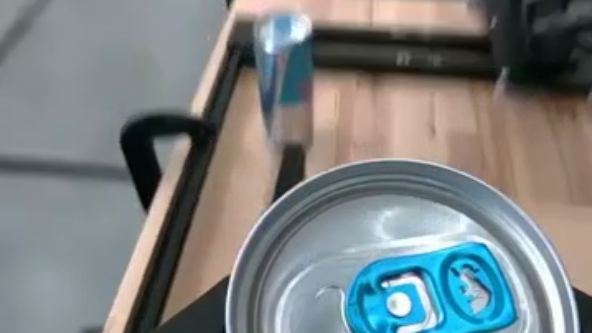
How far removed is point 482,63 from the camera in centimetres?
64.3

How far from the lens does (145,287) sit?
0.449 metres

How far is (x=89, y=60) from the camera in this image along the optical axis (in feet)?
7.366

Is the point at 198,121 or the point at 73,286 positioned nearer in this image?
the point at 198,121

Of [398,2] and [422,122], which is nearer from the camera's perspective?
[422,122]

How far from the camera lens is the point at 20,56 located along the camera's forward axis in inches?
90.01

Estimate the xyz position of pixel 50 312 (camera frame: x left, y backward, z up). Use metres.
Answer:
(0.645, -1.399, -0.385)

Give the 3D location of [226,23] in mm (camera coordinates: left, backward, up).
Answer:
(92, -744, 192)

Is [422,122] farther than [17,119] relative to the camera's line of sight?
No

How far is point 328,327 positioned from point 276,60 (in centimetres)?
42.4

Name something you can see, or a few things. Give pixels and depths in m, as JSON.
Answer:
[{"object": "silver canned beverage", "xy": [401, 327], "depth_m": 0.080}]

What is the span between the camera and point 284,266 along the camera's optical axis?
0.087 meters

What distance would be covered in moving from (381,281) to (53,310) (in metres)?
1.515

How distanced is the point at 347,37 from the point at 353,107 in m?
0.123

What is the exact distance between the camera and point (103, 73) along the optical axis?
7.130ft

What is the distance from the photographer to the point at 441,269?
0.083 meters

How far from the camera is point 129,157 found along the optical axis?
0.580 meters

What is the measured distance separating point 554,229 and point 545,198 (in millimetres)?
221
